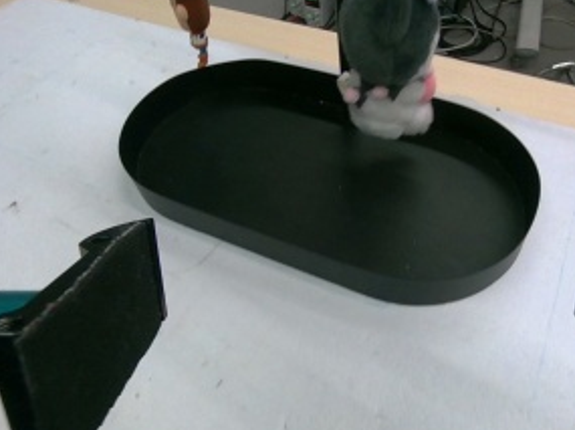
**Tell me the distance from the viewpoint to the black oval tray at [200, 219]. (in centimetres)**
28.2

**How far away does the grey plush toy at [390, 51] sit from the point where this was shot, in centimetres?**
23.7

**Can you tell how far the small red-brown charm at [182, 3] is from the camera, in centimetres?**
27.9

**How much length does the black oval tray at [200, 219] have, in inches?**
11.6

